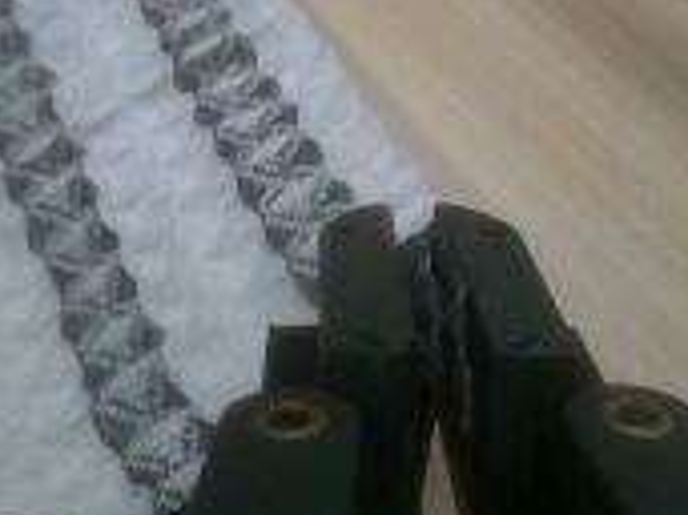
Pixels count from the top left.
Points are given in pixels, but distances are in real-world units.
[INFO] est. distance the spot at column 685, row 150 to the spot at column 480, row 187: 3.4 centimetres.
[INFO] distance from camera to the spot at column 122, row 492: 12.6 centimetres.
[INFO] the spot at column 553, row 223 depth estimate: 13.9 centimetres.
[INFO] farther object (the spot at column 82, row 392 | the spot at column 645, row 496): The spot at column 82, row 392.
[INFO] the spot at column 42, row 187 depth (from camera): 15.0 centimetres.
